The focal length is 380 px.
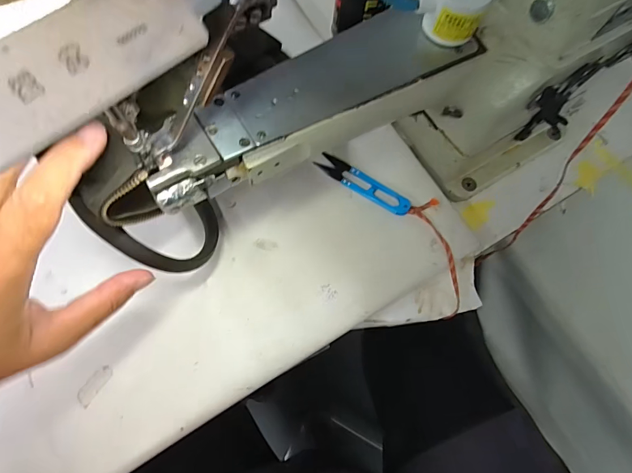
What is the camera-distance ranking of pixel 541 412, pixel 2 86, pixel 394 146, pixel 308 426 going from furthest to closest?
pixel 308 426
pixel 541 412
pixel 394 146
pixel 2 86

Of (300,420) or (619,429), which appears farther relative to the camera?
(300,420)

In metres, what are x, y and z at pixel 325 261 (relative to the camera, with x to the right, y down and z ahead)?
(0.009, 0.022, 0.342)

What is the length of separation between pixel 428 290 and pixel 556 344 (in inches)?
15.17

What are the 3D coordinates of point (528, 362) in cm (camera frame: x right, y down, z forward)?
(39.2, 23.4, 69.4)

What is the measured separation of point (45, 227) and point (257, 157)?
0.116m

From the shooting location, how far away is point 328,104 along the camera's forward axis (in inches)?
9.29

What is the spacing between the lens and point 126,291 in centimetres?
23.4

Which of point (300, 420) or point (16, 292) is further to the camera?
point (300, 420)

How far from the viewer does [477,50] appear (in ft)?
0.839

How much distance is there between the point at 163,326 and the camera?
0.316 meters

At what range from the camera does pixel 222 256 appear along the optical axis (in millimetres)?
339

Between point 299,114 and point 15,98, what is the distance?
16.1 cm

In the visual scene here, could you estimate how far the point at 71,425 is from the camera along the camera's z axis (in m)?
0.288

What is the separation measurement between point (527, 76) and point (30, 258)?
12.63 inches

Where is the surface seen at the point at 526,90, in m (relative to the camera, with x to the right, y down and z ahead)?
(0.150, -0.104, 0.267)

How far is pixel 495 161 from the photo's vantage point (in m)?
0.393

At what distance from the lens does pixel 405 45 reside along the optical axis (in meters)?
0.252

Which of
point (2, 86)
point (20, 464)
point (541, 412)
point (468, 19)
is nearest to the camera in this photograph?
point (2, 86)

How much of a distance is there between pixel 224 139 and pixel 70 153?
7.8 centimetres

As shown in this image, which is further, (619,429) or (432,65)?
(619,429)

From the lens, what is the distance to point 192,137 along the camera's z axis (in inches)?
8.64

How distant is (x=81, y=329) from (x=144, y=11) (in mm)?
189
